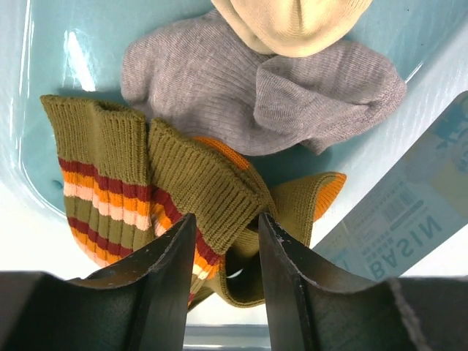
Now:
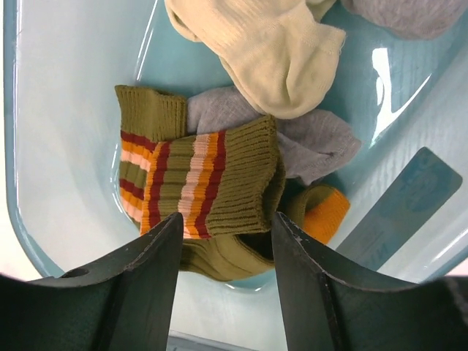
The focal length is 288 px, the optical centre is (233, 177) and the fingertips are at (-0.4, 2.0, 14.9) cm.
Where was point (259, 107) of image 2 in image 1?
[258, 40]
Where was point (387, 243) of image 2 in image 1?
[436, 216]
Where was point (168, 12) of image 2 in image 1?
out of view
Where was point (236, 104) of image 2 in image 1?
[216, 41]
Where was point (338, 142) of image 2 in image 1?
[381, 85]
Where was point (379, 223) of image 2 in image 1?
[411, 189]
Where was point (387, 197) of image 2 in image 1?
[416, 156]
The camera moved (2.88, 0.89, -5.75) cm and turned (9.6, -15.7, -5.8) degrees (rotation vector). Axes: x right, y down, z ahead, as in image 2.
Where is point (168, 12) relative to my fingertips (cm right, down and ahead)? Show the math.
Match in image 1: out of view, so can't triangulate
Estimated depth ≈ 17.8 cm
Right of the camera ≈ -4.1 cm
Down from the camera ≈ -10.4 cm
From the fingertips = (right, down, depth) − fingertips = (-4.1, -10.4, 17.8) − (-0.4, 2.0, 14.9) = (-3.7, -12.4, 2.9) cm
Is that point where the fingertips would close? no
